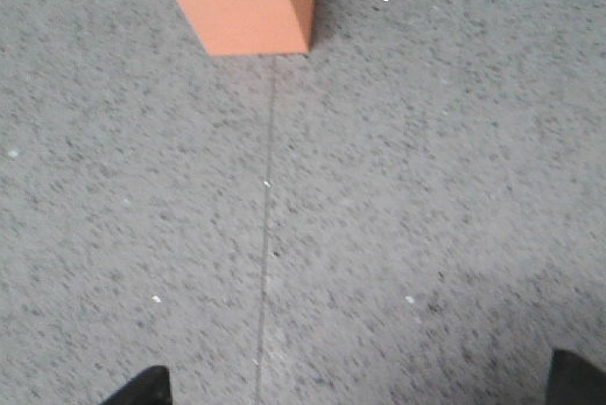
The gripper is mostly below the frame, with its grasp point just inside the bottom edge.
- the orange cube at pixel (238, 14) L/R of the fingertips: Left
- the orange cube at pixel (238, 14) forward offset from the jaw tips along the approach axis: 0.230 m
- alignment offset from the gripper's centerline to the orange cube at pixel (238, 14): Left 0.064 m and up 0.077 m
